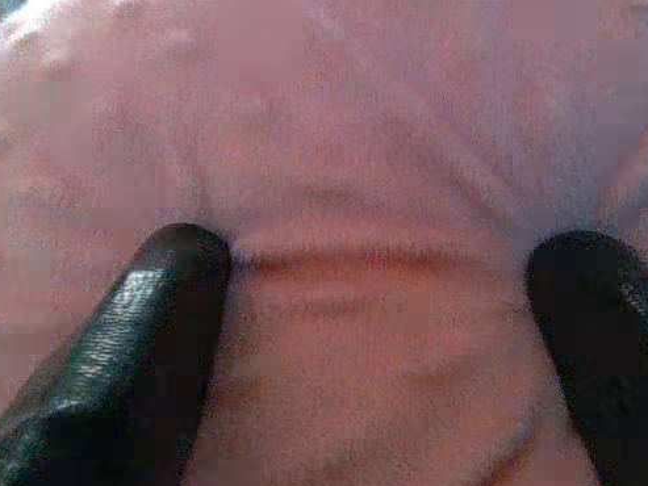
Could you estimate how far the point at (372, 390) is from the camera? Round it.
approximately 0.09m
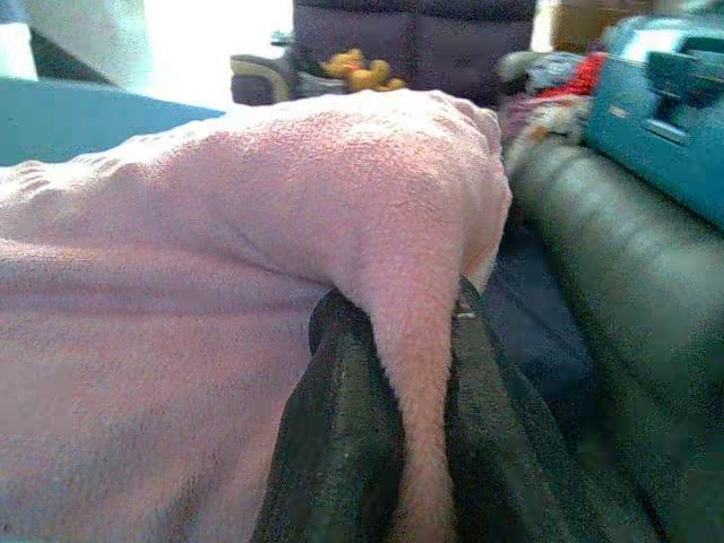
Could you estimate how far the point at (66, 498) is from the camera? Round it.
approximately 0.08m
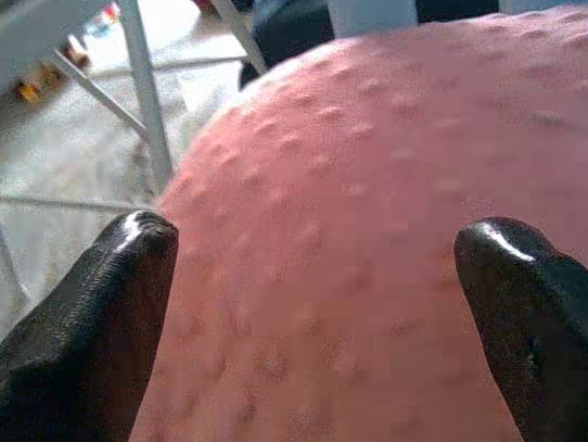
Could you estimate how far the point at (370, 225) is from the camera? Round it.
approximately 0.13m
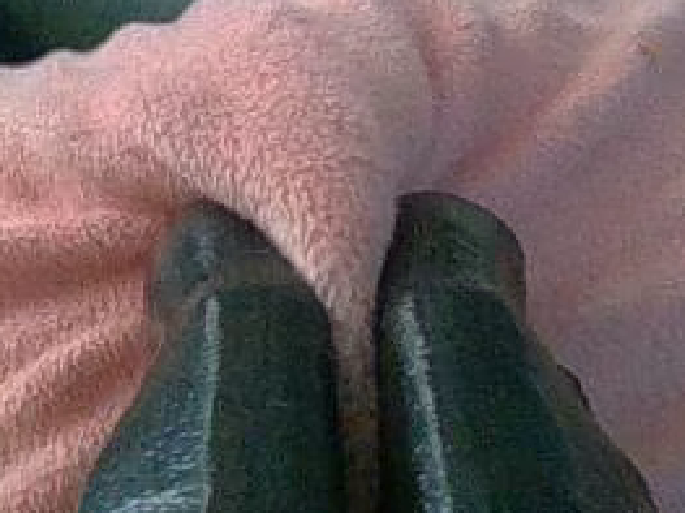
Could you estimate how far the point at (582, 53) is from the camera? Round it.
approximately 0.13m
